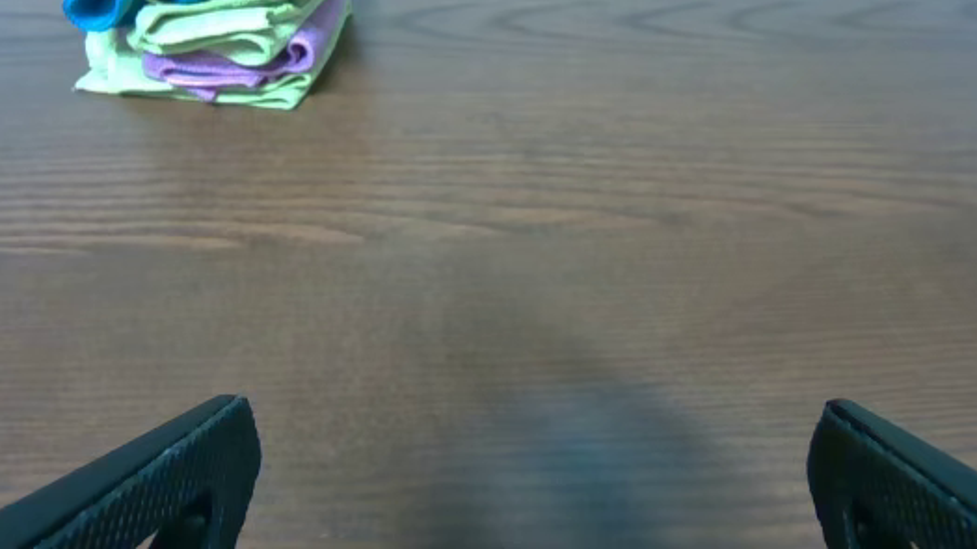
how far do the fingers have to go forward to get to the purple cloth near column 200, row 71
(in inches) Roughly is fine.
Around 12 in to go.
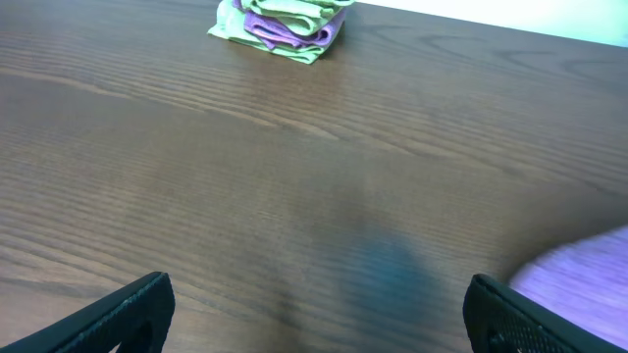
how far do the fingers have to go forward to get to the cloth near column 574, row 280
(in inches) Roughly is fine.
Around 4 in to go.
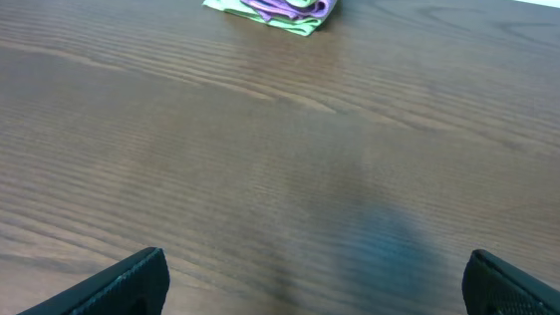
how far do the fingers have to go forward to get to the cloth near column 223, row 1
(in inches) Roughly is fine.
Around 15 in to go.
